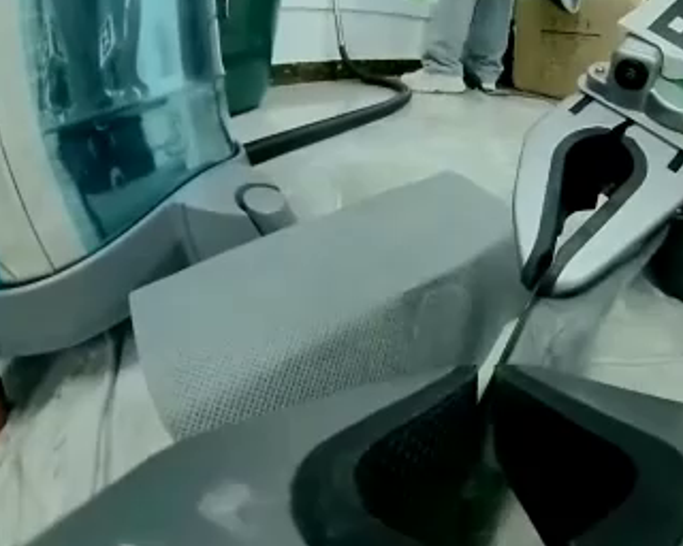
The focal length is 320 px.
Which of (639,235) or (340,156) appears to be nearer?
(639,235)

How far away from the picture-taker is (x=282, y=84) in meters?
1.360

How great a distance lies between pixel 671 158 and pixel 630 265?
60mm

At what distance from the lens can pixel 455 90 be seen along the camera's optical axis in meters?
1.058

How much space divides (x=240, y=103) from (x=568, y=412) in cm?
107.0

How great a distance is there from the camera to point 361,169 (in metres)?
0.511

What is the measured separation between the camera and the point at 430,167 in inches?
19.45

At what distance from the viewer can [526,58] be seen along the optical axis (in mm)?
1069

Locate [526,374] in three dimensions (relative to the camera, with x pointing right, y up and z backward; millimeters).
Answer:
(54, -34, -90)

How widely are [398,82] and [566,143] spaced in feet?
4.127

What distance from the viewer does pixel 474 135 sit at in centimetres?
62.3

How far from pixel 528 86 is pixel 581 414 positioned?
5.125 ft

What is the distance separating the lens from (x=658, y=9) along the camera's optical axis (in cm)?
7.3

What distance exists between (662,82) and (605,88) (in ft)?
0.104

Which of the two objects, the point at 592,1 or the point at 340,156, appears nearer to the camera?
the point at 340,156

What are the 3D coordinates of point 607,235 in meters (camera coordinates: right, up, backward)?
(0.110, 0.012, -0.105)

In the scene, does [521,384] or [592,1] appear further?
[592,1]

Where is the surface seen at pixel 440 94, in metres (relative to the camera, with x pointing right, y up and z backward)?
(0.328, 0.657, -1.041)

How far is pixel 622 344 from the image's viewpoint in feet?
0.635

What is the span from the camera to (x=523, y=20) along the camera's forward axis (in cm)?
98.6

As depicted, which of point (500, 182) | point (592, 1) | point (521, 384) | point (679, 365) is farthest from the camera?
point (592, 1)

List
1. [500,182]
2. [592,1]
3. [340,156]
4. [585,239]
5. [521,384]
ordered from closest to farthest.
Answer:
[521,384] < [585,239] < [500,182] < [340,156] < [592,1]

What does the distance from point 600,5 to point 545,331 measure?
1435 millimetres
